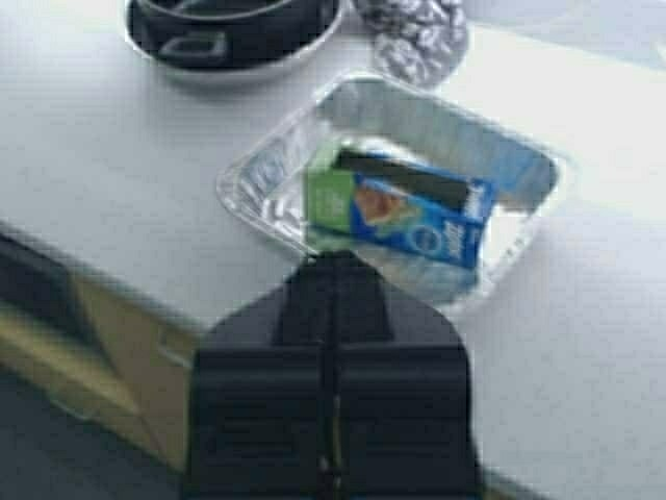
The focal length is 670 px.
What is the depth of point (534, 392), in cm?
57.0
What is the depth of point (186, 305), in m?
0.623
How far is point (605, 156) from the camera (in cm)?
74.8
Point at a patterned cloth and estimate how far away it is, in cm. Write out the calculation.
Position in the image: (421, 33)
Edges: (375, 43), (466, 43)
Size in pixels = 466 - 375 = 91 px
Actual size ≈ 11.6 cm
Distance = focal length · actual size / size in pixels = 670 · 11.6 / 91 = 85.4 cm
